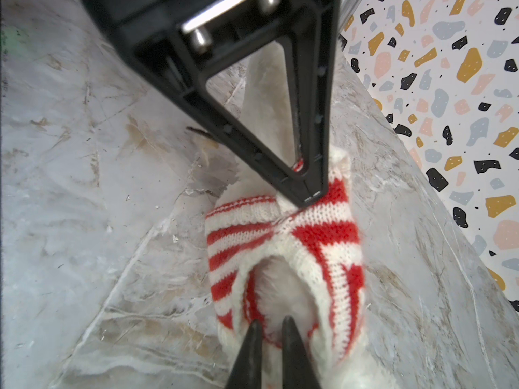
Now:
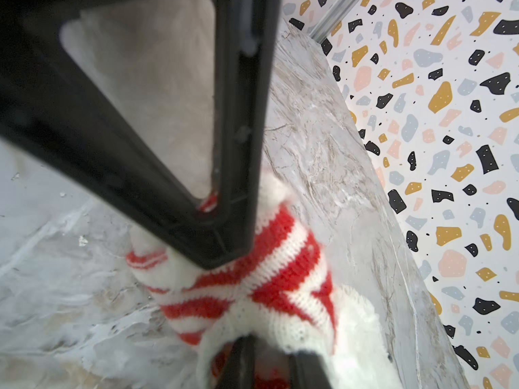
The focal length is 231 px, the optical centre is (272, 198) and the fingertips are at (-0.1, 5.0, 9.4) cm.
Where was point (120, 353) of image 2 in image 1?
[212, 318]
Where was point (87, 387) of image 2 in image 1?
[196, 341]
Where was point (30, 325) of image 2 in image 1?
[154, 298]
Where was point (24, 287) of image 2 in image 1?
[146, 273]
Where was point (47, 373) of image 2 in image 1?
[169, 330]
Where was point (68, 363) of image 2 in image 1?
[181, 324]
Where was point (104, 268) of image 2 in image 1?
[192, 257]
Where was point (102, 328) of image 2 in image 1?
[198, 300]
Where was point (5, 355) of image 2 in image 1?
[144, 317]
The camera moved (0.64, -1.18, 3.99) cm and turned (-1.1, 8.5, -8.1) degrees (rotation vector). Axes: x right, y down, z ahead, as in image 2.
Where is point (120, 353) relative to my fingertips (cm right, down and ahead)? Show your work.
Match in image 1: (212, 318)
Lens distortion: small
With the camera's turn undone = (212, 318) rotated by (1.1, -8.5, 8.1) degrees = (157, 307)
Parallax in y = 307 − 353 = -46 px
Pixels from centre = 307 − 198 = 109 px
Depth = (focal length × move down − pixels from centre × move ahead) ÷ parallax = (231 × (-1.18) − 109 × 3.99) ÷ (-46) = (-272.58 − 434.91) ÷ (-46) = -707.49 ÷ (-46) = 15.4 cm
Right of the camera ≈ -10.1 cm
Down from the camera ≈ 9.7 cm
Offset = (right, down, depth) − fingertips = (-10.1, 9.7, 15.4) − (-0.1, 5.0, 9.4) = (-10.0, 4.7, 6.0) cm
Is that point where the fingertips would close? no
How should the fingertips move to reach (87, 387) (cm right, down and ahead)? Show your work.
Match in image 1: (196, 341)
Lens distortion: small
With the camera's turn undone = (196, 341) rotated by (1.1, -8.5, 8.1) degrees = (136, 329)
Parallax in y = 329 − 387 = -58 px
Pixels from centre = 329 − 198 = 131 px
Depth = (focal length × move down − pixels from centre × move ahead) ÷ parallax = (231 × (-1.18) − 131 × 3.99) ÷ (-58) = (-272.58 − 522.69) ÷ (-58) = -795.27 ÷ (-58) = 13.7 cm
Right of the camera ≈ -11.0 cm
Down from the camera ≈ 10.5 cm
Offset = (right, down, depth) − fingertips = (-11.0, 10.5, 13.7) − (-0.1, 5.0, 9.4) = (-10.9, 5.5, 4.3) cm
Is that point where the fingertips would close? no
